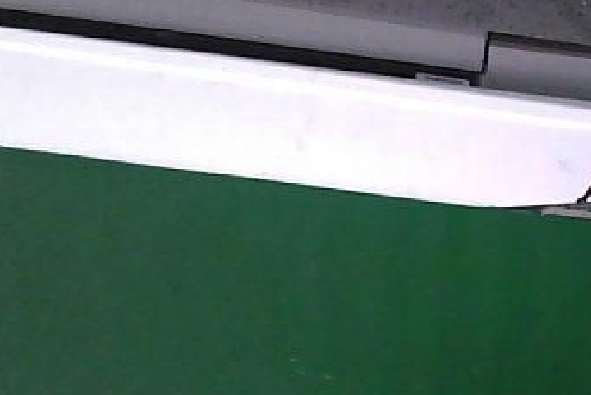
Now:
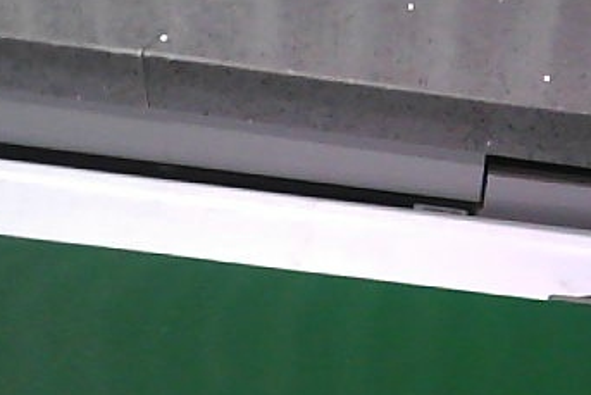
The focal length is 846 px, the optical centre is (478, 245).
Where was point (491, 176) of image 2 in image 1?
[493, 50]
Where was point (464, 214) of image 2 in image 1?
[465, 85]
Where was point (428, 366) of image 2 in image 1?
[427, 287]
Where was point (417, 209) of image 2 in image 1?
[419, 79]
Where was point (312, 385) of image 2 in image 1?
[320, 309]
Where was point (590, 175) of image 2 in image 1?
out of view
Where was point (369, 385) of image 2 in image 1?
[372, 308]
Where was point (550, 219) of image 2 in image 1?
[552, 92]
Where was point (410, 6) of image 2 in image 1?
out of view
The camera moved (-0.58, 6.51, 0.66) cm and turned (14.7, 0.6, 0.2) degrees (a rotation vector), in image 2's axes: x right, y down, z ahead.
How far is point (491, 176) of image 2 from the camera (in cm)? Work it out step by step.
Match in image 1: (493, 50)
Lens distortion: small
With the camera's turn undone = (493, 50) rotated by (-14.7, -0.6, -0.2) degrees = (484, 270)
Shift in y = 270 - 176 = 94 px
Pixels from centre = 270 - 245 = 25 px
Depth = (focal length * move down - pixels from centre * move ahead) / shift = (846 * 6.51 - 25 * 0.66) / 94 = (5507.46 - 16.5) / 94 = 5490.96 / 94 = 58.4 cm
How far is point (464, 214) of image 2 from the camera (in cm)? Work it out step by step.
Match in image 1: (465, 85)
Lens distortion: small
With the camera's turn undone = (465, 85) rotated by (-14.7, -0.6, -0.2) degrees = (456, 304)
Shift in y = 304 - 214 = 90 px
Pixels from centre = 304 - 245 = 59 px
Depth = (focal length * move down - pixels from centre * move ahead) / shift = (846 * 6.51 - 59 * 0.66) / 90 = (5507.46 - 38.94) / 90 = 5468.52 / 90 = 60.8 cm
